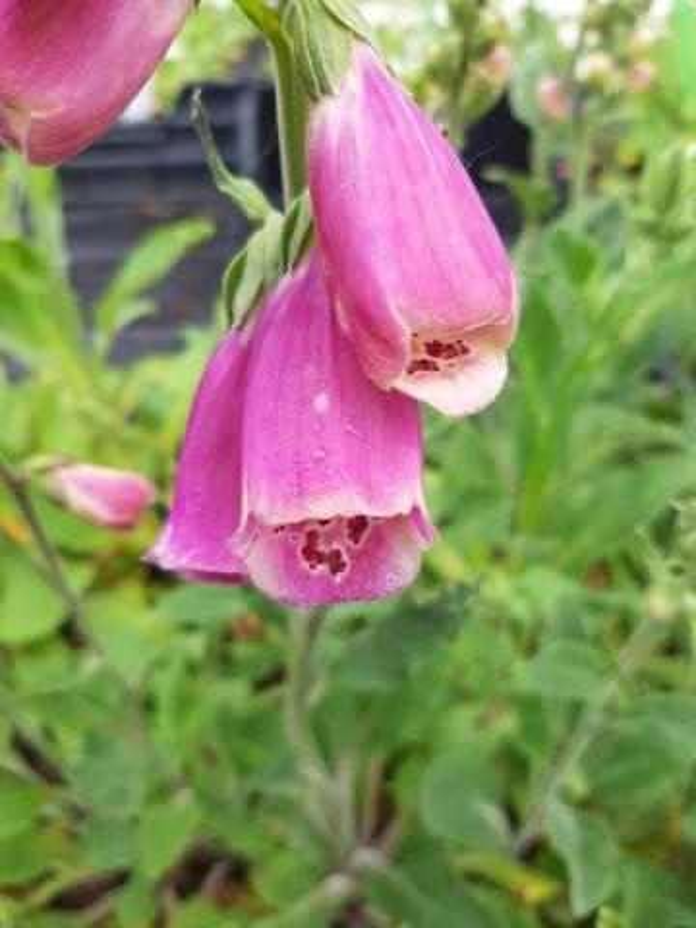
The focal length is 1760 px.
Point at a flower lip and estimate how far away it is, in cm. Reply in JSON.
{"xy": [339, 557], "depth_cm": 23.9}
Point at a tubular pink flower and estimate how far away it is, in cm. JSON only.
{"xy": [408, 244], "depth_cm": 21.3}
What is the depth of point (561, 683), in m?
0.29
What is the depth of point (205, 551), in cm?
24.4
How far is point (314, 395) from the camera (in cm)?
22.7
